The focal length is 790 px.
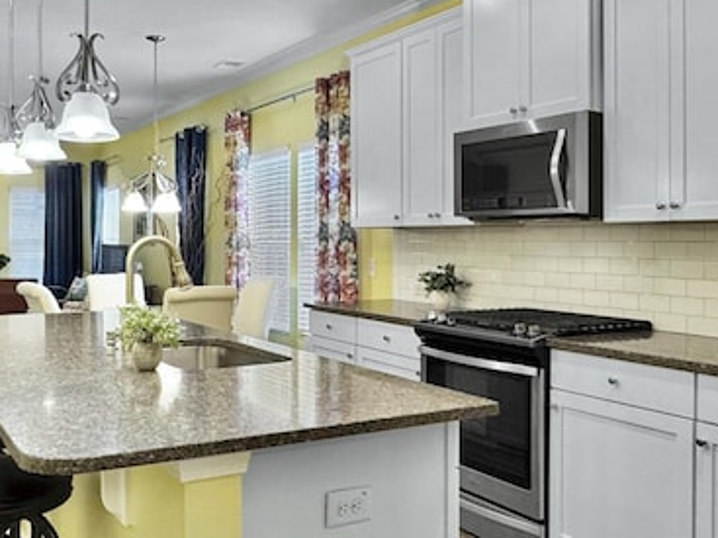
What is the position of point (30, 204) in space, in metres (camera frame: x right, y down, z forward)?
(-4.79, -0.94, 11.15)

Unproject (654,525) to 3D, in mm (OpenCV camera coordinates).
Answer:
(1002, 875, 2814)

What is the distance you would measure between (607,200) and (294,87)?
3325 millimetres

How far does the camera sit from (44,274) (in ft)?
36.3

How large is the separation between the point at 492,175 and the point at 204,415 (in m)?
2.41

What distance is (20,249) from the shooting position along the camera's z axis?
11078 mm

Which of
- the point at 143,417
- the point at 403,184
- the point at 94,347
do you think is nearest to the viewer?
the point at 143,417

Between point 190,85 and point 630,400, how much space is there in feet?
17.9

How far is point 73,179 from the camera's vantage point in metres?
11.1

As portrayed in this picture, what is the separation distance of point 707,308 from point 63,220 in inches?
380

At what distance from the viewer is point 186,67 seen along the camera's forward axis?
650 cm

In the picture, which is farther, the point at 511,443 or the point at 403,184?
the point at 403,184

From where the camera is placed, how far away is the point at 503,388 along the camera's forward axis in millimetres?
3341

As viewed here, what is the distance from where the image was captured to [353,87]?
16.2 ft

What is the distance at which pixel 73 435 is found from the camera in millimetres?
1510

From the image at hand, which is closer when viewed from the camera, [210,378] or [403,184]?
[210,378]

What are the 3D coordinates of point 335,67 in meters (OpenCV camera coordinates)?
(-0.17, -1.44, 5.62)

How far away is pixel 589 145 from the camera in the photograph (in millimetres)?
3339

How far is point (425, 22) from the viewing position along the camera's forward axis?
4.36 meters

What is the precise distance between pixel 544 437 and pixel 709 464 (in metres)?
0.68

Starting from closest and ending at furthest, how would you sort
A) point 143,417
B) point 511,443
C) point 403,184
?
point 143,417
point 511,443
point 403,184

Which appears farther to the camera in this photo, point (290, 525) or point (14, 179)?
point (14, 179)

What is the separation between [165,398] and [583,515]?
1861 mm
